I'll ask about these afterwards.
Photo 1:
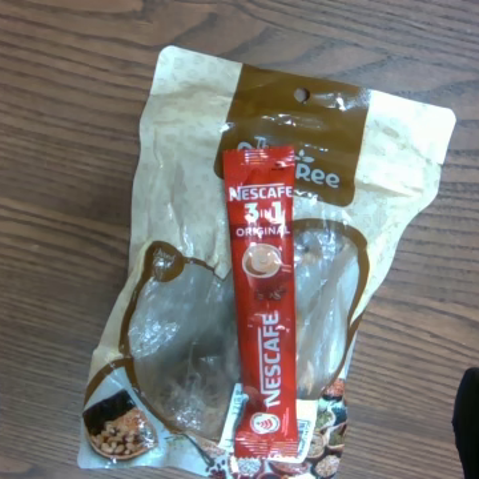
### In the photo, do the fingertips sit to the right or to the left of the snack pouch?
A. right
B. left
A

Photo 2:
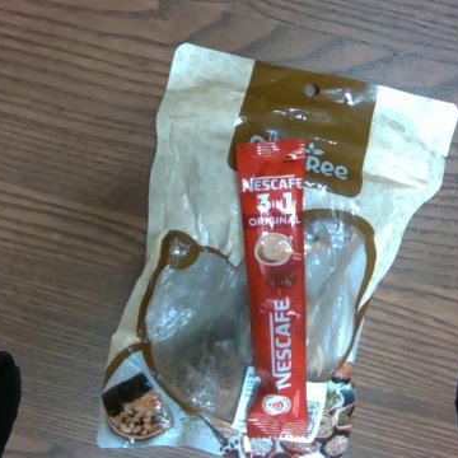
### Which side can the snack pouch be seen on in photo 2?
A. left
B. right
B

